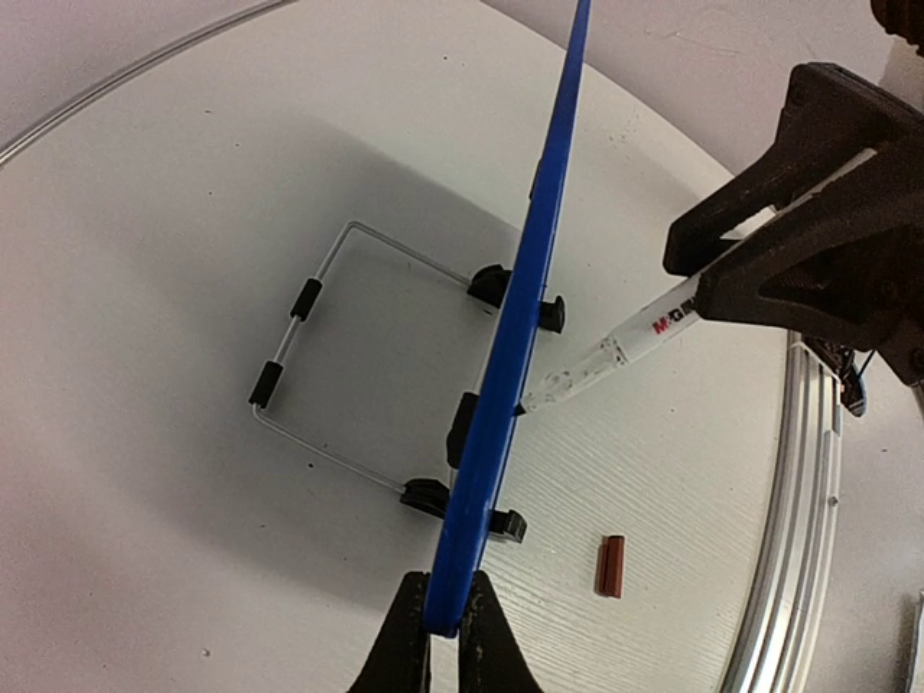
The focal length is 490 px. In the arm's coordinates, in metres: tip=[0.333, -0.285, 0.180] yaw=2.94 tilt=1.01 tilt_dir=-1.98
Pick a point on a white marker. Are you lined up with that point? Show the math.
White marker: at (669, 316)
Spot straight below the gripper: (351, 591)
Gap right in the image: about 0.045 m
Gap up in the image: about 0.057 m
Image right, in the arm's axes = (cos(yaw), sin(yaw)) = (cos(2.94), sin(2.94)) = (-0.980, 0.200)
Image up, in the arm's axes = (-sin(yaw), cos(yaw)) = (-0.200, -0.980)
Move = gap right * image right + gap up * image up = 0.045 * (-0.980, 0.200) + 0.057 * (-0.200, -0.980) = (-0.056, -0.047) m
New position = tip + move = (0.333, -0.285) + (-0.056, -0.047) = (0.277, -0.332) m
Length of the move = sqrt((-0.056)^2 + (-0.047)^2) = 0.073 m
Lined up (within 0.02 m)? 0.073 >= 0.02, so no
